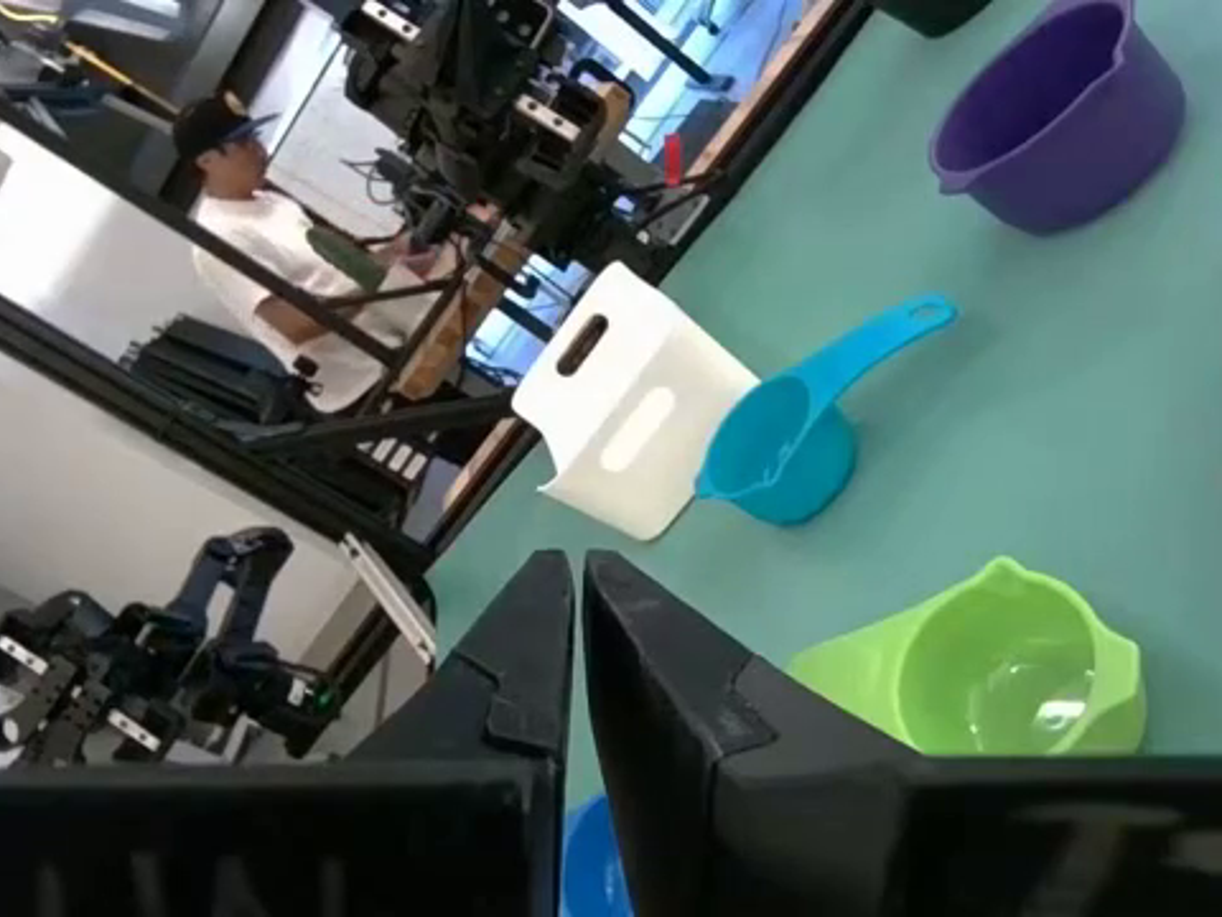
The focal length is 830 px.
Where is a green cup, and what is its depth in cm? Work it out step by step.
Location: (994, 673)
Edges: (795, 657), (1136, 657)
Apparent size = 1136 - 795 = 341 px
Actual size ~ 11.0 cm
Depth = focal length * actual size / apparent size = 830 * 11.0 / 341 = 26.8 cm
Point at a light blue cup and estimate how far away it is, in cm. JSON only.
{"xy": [798, 469], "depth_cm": 37.9}
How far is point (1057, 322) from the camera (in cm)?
32.9
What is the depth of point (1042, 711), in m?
0.245
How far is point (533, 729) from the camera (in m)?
0.063
